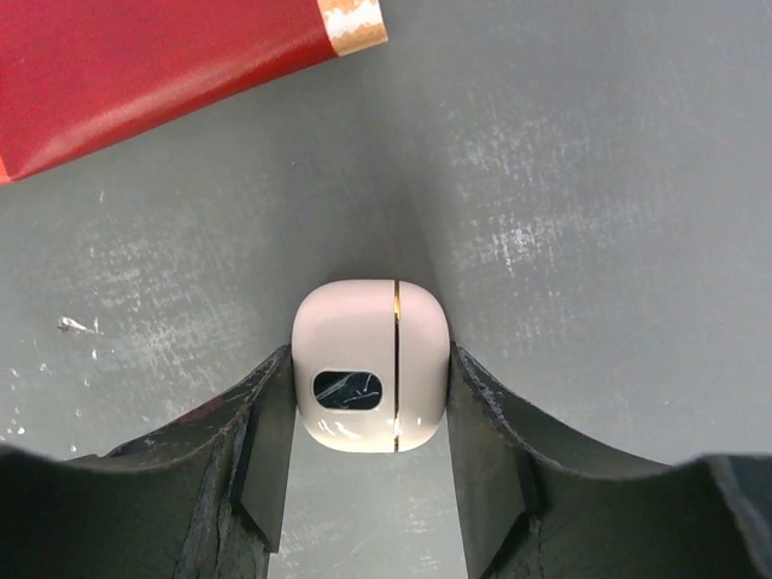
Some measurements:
the pale pink case near <362, 320> width, estimated (inches)	1.7
